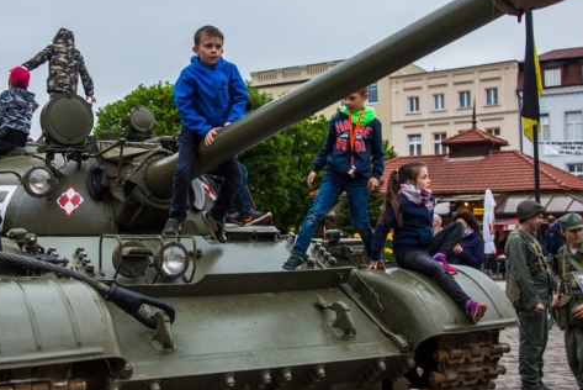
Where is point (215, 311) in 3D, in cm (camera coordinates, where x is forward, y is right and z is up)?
(556, -48, -73)

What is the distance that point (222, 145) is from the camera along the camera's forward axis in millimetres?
5758

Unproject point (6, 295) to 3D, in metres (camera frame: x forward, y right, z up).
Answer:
(4.52, -1.48, -0.52)

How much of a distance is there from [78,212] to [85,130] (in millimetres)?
695

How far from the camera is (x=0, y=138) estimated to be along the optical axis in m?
7.82

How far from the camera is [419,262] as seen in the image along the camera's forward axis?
6.44 metres

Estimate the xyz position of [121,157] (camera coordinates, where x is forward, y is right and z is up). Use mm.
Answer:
(6864, -1334, 294)

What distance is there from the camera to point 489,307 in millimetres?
6188

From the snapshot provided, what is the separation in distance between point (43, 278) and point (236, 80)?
2133mm

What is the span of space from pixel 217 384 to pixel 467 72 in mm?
44926

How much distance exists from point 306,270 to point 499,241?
24.3m

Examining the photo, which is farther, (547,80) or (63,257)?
(547,80)

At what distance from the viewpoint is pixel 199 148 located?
5991mm

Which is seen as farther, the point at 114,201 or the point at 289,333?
the point at 114,201

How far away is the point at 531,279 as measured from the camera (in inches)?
360

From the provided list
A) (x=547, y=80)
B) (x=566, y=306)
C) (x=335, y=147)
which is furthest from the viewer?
(x=547, y=80)

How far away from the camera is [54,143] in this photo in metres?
6.97

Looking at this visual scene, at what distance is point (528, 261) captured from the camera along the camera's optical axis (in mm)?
9184

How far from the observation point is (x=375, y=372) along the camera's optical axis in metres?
5.74

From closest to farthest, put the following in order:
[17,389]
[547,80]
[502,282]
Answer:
[17,389] → [502,282] → [547,80]

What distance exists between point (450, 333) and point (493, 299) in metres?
0.58

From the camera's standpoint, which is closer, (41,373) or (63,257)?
(41,373)

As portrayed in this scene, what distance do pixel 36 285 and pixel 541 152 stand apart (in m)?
42.2
